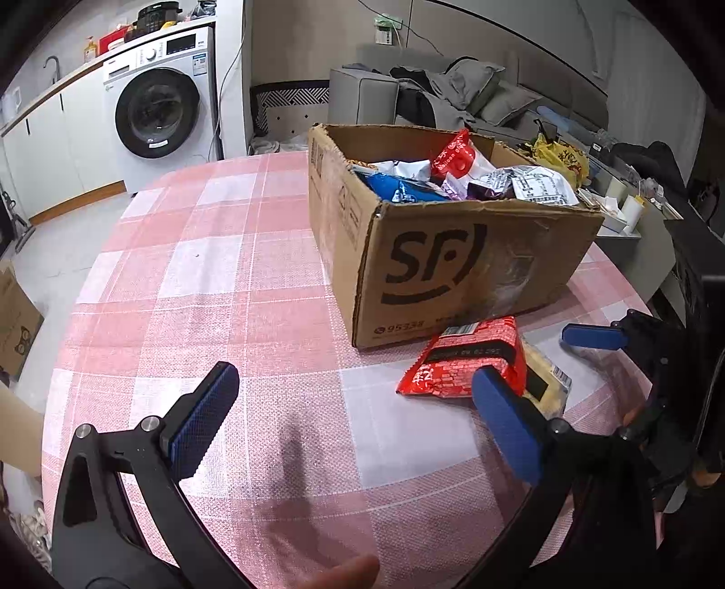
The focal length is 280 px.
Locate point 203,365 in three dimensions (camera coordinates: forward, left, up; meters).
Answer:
(0.195, 0.123, -0.065)

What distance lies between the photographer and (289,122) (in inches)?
85.88

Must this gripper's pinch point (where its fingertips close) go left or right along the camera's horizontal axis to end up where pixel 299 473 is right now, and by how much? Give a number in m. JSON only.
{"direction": "left", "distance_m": 0.036}

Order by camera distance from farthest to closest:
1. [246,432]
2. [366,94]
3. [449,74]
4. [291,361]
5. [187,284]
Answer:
[449,74] > [366,94] > [187,284] > [291,361] > [246,432]

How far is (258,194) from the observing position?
1.254 ft

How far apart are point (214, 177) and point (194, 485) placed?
0.46 m

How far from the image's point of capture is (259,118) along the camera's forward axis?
82.75 inches

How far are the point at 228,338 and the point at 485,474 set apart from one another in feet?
0.74

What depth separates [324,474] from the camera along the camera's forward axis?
0.15m

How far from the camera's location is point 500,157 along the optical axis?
1.002ft

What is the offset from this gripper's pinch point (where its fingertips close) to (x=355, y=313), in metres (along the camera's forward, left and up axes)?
(0.047, 0.000, 0.016)

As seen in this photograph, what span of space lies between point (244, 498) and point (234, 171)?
48.9cm

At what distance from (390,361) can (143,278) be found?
28.1 cm

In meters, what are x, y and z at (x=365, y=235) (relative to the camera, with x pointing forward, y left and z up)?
(0.138, -0.005, 0.025)

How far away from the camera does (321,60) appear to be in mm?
1831

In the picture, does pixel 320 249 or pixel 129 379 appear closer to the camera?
pixel 129 379

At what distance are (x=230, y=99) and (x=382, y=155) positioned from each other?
1.84 meters

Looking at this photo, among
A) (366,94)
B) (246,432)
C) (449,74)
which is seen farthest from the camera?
(449,74)

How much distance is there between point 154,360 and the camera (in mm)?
191

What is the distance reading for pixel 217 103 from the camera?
1.43m

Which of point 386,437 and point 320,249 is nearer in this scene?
point 386,437

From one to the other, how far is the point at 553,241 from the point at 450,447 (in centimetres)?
16.7

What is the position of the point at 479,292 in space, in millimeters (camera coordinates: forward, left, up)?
(189, -89, -5)

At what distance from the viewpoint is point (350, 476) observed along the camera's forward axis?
0.478 feet

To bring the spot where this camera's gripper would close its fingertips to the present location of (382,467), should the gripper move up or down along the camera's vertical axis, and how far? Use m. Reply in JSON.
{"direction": "down", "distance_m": 0.083}

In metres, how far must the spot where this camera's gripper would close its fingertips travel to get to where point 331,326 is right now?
0.10

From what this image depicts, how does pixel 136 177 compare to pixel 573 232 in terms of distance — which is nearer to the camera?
pixel 573 232
